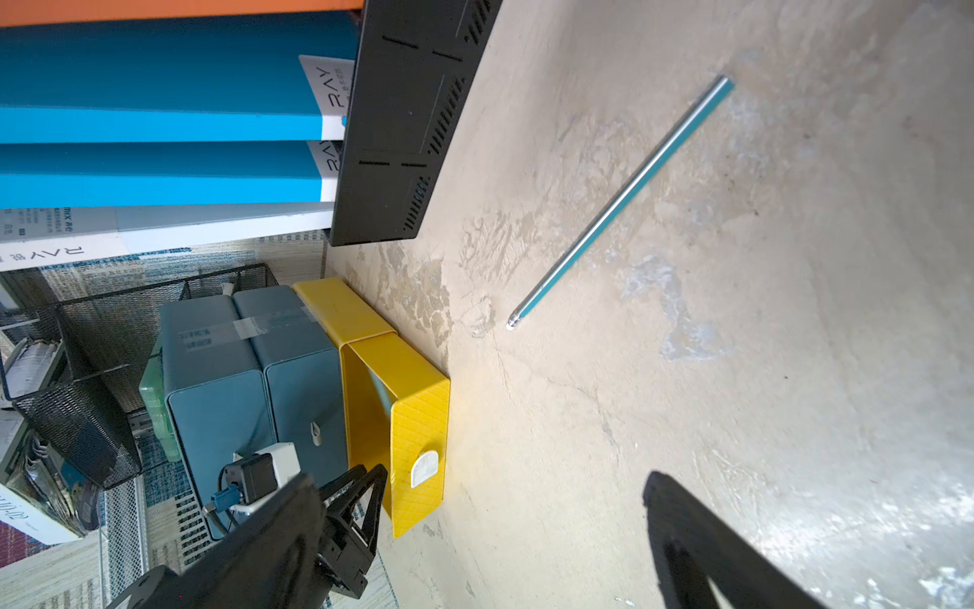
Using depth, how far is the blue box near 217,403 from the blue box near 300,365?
0.076 m.
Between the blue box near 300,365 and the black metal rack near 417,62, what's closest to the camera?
The black metal rack.
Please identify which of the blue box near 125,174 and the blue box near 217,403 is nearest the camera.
The blue box near 125,174.
